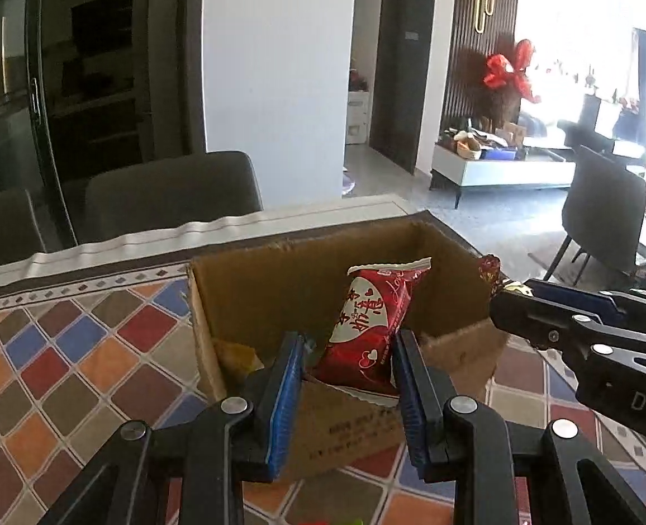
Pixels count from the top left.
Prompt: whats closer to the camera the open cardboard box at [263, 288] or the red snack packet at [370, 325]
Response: the red snack packet

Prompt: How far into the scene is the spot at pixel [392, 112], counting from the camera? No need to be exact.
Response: 3216 millimetres

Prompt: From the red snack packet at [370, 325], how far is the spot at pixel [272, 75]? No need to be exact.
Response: 1318 millimetres

